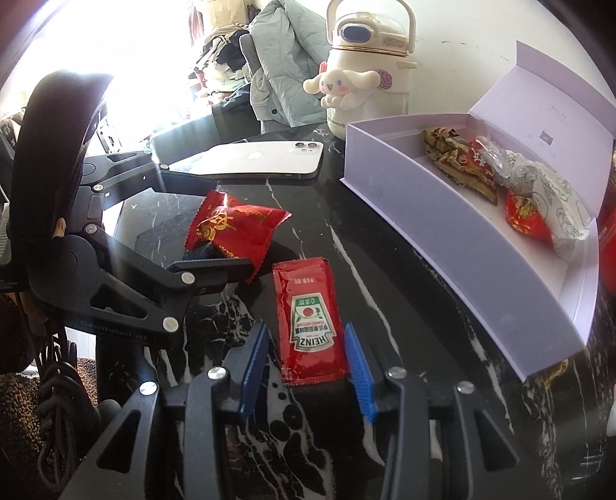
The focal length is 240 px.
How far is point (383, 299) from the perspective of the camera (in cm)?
14.1

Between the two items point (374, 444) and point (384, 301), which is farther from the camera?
point (384, 301)

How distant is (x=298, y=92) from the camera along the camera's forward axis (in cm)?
57.2

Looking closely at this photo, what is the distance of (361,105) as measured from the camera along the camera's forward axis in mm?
189

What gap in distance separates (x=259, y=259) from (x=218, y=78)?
217.8 centimetres

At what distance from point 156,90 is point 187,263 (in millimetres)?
3872

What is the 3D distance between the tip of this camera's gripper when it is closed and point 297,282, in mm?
31

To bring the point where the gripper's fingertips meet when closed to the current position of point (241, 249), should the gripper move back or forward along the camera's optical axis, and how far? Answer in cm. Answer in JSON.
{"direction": "forward", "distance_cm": 2.0}

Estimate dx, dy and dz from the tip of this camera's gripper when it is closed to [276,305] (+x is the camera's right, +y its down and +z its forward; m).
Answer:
(-0.019, -0.012, 0.015)

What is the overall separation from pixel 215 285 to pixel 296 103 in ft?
2.234

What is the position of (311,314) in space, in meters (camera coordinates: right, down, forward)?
(0.003, 0.027, 0.131)

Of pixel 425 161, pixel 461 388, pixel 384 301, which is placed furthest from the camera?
pixel 425 161

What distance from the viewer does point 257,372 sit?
85 mm

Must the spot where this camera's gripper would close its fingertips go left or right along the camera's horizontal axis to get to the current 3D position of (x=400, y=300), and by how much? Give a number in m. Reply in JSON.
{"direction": "right", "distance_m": 0.059}

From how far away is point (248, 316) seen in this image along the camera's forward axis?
14.1cm

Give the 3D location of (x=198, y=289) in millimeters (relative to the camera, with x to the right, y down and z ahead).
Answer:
(-57, 12, 116)

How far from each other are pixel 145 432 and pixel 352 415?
0.320 feet

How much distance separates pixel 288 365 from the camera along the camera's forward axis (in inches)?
4.62

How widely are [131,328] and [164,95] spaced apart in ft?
12.707

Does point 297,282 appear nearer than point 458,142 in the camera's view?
Yes

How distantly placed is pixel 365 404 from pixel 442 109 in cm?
81.2

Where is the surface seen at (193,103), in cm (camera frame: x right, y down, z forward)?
(-119.9, -174.0, 186.4)

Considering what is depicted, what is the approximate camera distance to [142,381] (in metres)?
0.115

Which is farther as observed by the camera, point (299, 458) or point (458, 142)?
point (458, 142)

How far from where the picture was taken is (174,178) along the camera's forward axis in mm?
153

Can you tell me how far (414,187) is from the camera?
13.5 cm

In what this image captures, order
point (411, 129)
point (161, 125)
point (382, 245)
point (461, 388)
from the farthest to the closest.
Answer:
point (161, 125) → point (411, 129) → point (382, 245) → point (461, 388)
